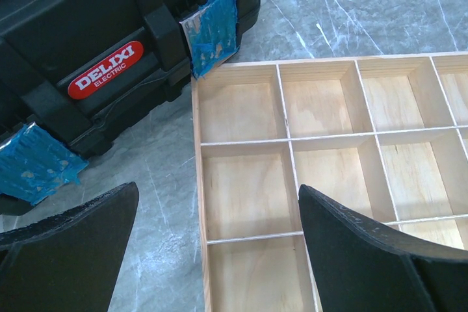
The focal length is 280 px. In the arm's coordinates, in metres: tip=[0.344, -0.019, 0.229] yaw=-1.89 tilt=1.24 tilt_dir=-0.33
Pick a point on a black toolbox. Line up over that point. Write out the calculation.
Black toolbox: at (31, 43)
Spot straight below the gripper: (217, 231)
Gap right in the image ≈ -0.133 m
Gap up in the image ≈ 0.105 m
Image right, in the arm's axes = (cos(yaw), sin(yaw)) = (cos(-1.89), sin(-1.89)) = (-0.314, -0.949)
Image up, in the arm's axes = (-sin(yaw), cos(yaw)) = (0.949, -0.314)
Move = gap right * image right + gap up * image up = -0.133 * (-0.314, -0.949) + 0.105 * (0.949, -0.314) = (0.141, 0.093) m
New position = tip + move = (0.344, -0.019) + (0.141, 0.093) = (0.485, 0.074) m
Distance to move = sqrt(0.141^2 + 0.093^2) = 0.169 m
Lined up before the move (within 0.02 m)? 0.169 >= 0.02, so no
